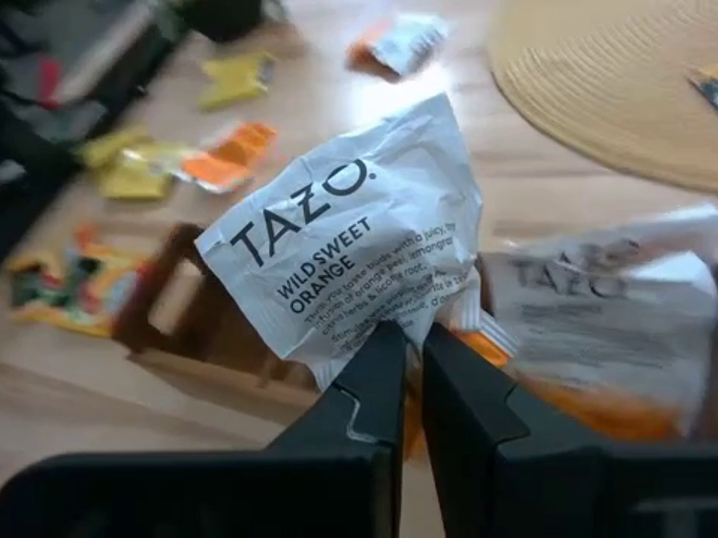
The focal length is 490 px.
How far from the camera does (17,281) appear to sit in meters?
0.391

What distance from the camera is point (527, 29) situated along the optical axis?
0.345 meters

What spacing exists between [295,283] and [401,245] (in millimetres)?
24

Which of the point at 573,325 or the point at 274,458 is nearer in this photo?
the point at 274,458

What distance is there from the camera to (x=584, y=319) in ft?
0.507

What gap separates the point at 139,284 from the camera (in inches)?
9.47

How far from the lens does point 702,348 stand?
0.140m

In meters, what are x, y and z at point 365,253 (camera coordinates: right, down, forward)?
(0.001, -0.003, 0.100)

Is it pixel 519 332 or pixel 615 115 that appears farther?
pixel 615 115

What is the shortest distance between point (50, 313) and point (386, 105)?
0.934ft

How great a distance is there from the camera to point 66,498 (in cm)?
3.4

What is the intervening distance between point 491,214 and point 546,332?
114mm

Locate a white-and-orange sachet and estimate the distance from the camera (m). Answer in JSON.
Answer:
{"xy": [353, 247], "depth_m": 0.099}

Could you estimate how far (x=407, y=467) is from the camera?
0.207m

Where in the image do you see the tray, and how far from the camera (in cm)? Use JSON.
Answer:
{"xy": [198, 320], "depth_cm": 26.9}

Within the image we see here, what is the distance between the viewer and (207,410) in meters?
0.262

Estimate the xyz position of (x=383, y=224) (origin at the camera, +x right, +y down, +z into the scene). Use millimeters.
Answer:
(5, -9, 98)

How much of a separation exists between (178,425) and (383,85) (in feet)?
0.900

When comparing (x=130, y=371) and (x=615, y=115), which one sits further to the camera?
(x=130, y=371)
